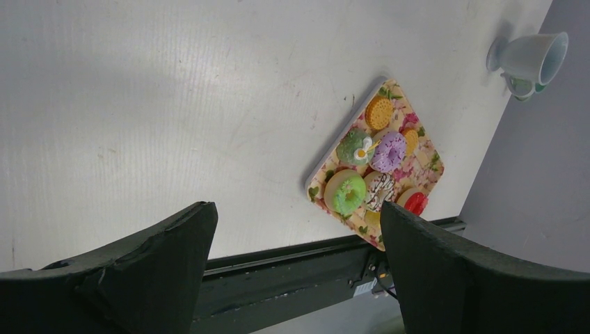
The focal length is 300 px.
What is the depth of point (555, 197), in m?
0.676
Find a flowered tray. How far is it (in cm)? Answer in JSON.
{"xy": [419, 172], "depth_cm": 58.8}
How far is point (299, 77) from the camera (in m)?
0.364
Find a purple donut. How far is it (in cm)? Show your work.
Position in the image: (389, 149)
Opposite edges: (380, 171), (399, 133)
Span in the image = √((399 − 380)² + (171 − 133)²) = 42 px
Actual span ≈ 6.4 cm
Distance = focal length × actual span ÷ span in the image = 300 × 6.4 ÷ 42 = 45.7 cm
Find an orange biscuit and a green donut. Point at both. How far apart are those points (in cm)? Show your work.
Orange biscuit: pixel (380, 108), depth ≈ 44.2 cm
Green donut: pixel (351, 142), depth ≈ 42.5 cm
Offset across the image ≈ 7.0 cm
Depth offset = 44.2 − 42.5 = 1.7 cm
Straight-line distance = √(offset across the image² + depth offset²) = √(7.0² + 1.7²) = 7.2 cm
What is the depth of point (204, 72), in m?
0.302
